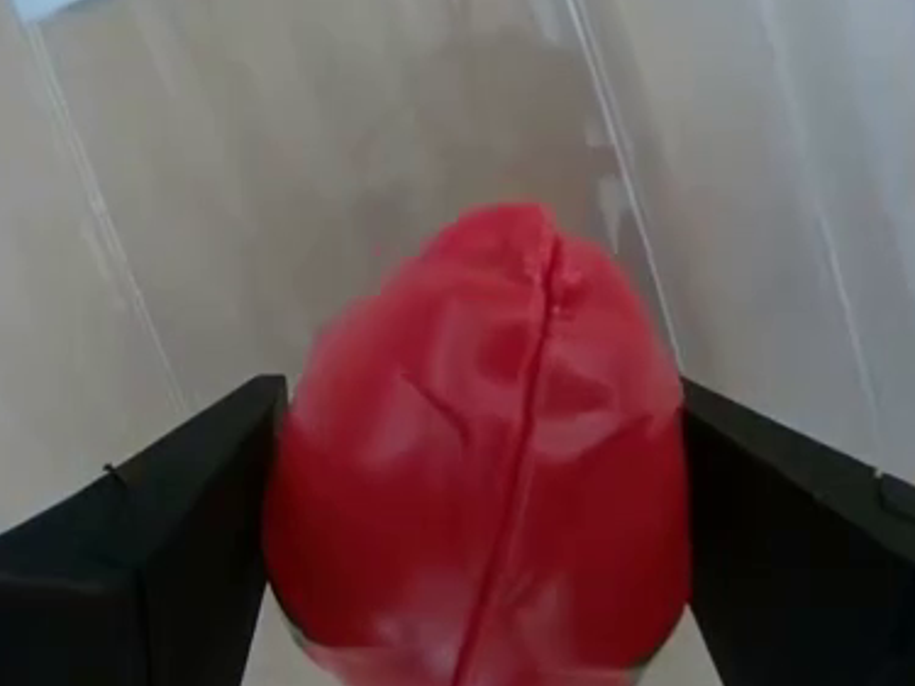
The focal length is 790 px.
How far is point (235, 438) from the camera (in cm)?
8.3
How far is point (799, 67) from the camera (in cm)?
11.0
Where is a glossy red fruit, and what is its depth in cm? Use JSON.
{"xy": [481, 521], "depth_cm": 7.5}
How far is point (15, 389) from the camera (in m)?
0.140
